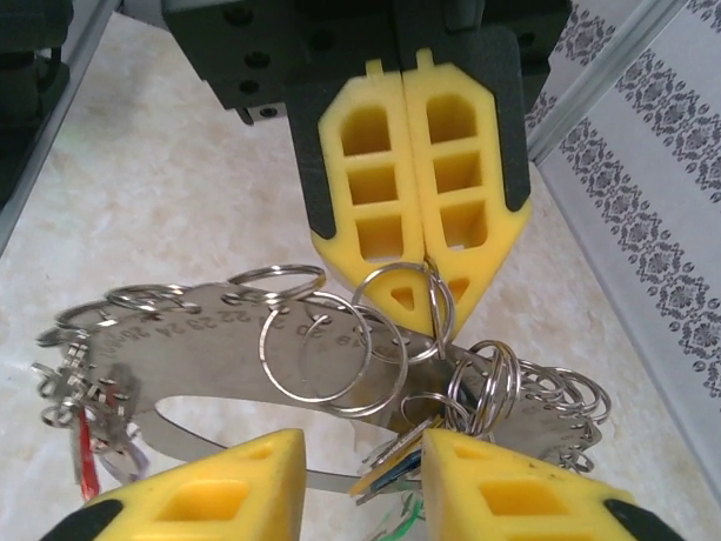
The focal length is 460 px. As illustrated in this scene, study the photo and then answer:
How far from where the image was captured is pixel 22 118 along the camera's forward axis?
393mm

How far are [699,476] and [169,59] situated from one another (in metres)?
0.790

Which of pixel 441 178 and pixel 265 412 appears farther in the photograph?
pixel 265 412

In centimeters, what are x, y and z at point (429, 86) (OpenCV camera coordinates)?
(1.5, -3.9, 9.9)

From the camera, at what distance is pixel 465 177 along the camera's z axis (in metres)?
0.108

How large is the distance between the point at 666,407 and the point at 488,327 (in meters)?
0.283

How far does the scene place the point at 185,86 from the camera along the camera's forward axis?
54.5 cm

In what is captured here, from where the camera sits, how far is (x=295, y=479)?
0.083 metres

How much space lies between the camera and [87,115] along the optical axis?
1.477 feet

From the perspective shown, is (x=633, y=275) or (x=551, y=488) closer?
(x=551, y=488)

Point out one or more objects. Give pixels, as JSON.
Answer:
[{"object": "keyring", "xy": [198, 355]}]

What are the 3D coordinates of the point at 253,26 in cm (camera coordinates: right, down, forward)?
(-2.5, -5.7, 10.8)

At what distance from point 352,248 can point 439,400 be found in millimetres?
43

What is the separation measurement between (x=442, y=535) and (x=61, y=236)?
1.264ft

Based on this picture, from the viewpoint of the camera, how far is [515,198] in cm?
10.2

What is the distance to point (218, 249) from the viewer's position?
419mm

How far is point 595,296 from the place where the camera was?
25.89 inches

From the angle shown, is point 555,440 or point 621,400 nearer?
point 555,440
